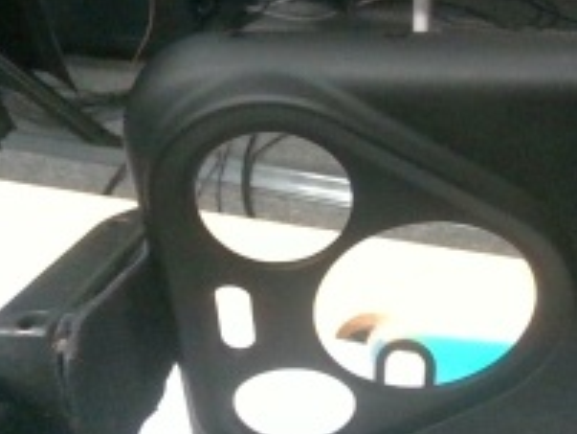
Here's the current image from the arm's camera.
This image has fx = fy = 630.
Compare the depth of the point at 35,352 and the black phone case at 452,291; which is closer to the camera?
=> The point at 35,352
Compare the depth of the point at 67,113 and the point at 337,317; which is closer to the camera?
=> The point at 337,317
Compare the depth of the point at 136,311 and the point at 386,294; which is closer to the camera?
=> The point at 136,311
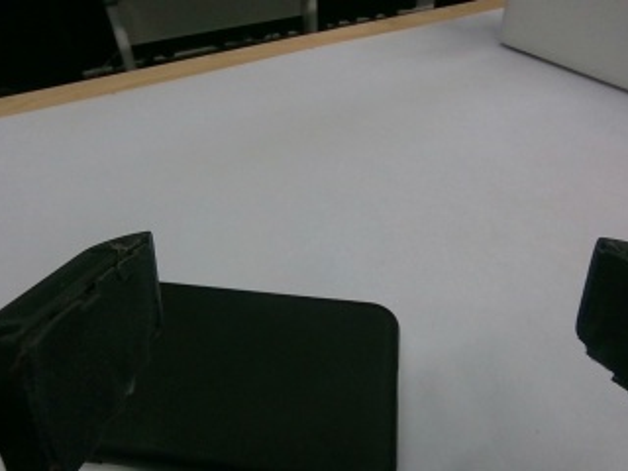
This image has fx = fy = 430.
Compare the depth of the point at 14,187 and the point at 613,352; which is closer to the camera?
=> The point at 613,352
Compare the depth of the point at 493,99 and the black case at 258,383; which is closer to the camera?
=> The black case at 258,383
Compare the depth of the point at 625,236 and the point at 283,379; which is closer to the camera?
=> The point at 283,379
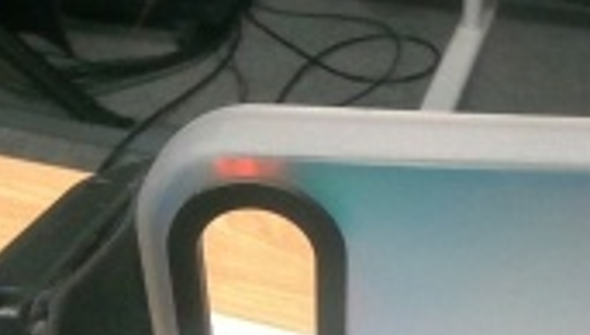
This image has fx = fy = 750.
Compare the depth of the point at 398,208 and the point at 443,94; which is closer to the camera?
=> The point at 398,208
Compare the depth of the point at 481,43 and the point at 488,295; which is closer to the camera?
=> The point at 488,295
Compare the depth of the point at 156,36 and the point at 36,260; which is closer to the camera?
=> The point at 36,260
